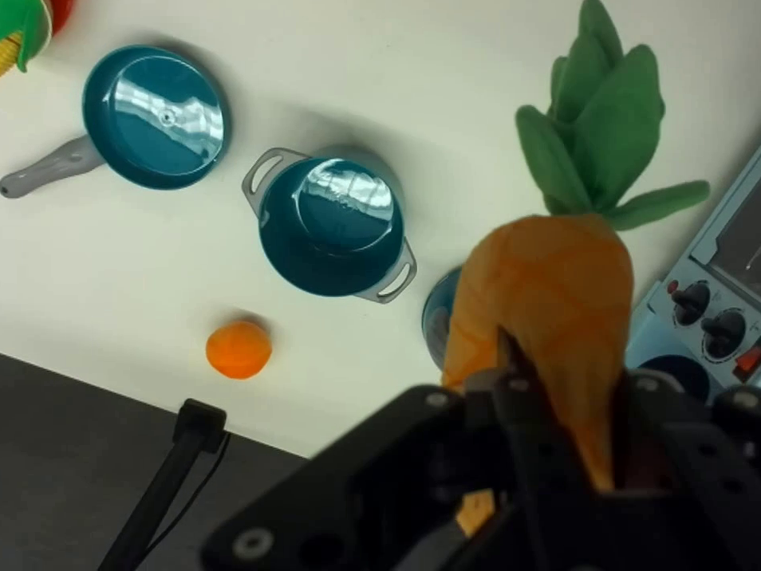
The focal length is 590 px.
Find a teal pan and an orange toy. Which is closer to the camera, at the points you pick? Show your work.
Teal pan: pixel (155, 116), depth ≈ 48.6 cm
Orange toy: pixel (238, 349), depth ≈ 54.4 cm
Comparison: 48.6 < 54.4
Closer: teal pan
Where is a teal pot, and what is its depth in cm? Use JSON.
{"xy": [329, 229], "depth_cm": 52.9}
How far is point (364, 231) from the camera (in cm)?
53.0
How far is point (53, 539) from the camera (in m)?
1.065
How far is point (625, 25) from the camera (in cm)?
47.3
